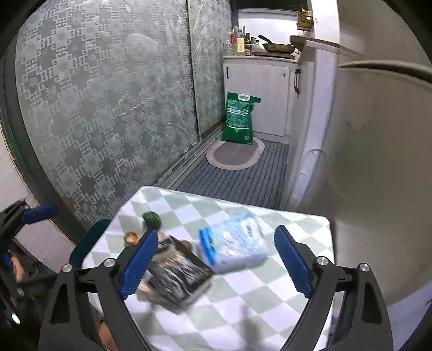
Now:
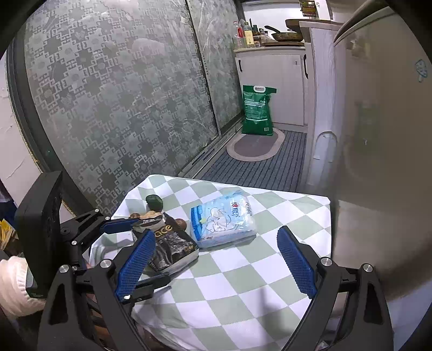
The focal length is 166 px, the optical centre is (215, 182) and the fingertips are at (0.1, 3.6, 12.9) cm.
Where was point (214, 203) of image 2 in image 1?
[225, 225]
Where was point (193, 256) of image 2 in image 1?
[208, 282]
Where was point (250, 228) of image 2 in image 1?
[264, 252]
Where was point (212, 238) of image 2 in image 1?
[227, 262]
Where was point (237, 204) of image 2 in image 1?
[250, 228]
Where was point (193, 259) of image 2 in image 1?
[208, 284]
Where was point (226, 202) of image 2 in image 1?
[238, 225]
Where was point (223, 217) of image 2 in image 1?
[237, 241]
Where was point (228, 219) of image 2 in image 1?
[243, 243]
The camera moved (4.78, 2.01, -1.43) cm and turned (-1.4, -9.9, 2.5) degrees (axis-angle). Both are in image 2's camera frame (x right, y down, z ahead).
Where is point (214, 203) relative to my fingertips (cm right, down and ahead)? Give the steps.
Match in image 1: (225, 225)
Lens distortion: small
With the camera's turn undone = (225, 225) rotated by (1.4, 9.9, -2.5) degrees = (256, 221)
Shift in x = 256 − 214 = 42 px
Pixels from centre = 256 − 215 = 41 px
Depth = (focal length × move right − pixels from centre × move ahead) ÷ shift = (166 × 4.78 − 41 × (-1.43)) ÷ 42 = (793.48 − (-58.63)) ÷ 42 = 852.11 ÷ 42 = 20.3 cm
Right of the camera = (x − centre x) × depth ÷ focal length = (214 − 215) × 20.3 ÷ 166 = -0.1 cm
Down from the camera = (y − centre y) × depth ÷ focal length = (203 − 182) × 20.3 ÷ 166 = 2.6 cm
Offset = (right, down, depth) − fingertips = (-0.1, 2.6, 20.3) − (0.1, 3.6, 12.9) = (-0.2, -1.0, 7.4) cm
Would closing now pinch that exact spot? no
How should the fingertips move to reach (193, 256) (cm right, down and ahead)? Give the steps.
Match in image 1: (208, 282)
Lens distortion: noticeable, but triangulation still works here
With the camera's turn undone = (208, 282) rotated by (1.4, 9.9, -2.5) degrees = (241, 277)
Shift in x = 241 − 193 = 48 px
Pixels from centre = 241 − 215 = 26 px
Depth = (focal length × move right − pixels from centre × move ahead) ÷ shift = (166 × 4.78 − 26 × (-1.43)) ÷ 48 = (793.48 − (-37.18)) ÷ 48 = 830.66 ÷ 48 = 17.3 cm
Right of the camera ≈ -2.5 cm
Down from the camera ≈ 8.4 cm
Offset = (right, down, depth) − fingertips = (-2.5, 8.4, 17.3) − (0.1, 3.6, 12.9) = (-2.6, 4.8, 4.4) cm
Would closing now pinch that exact spot? no
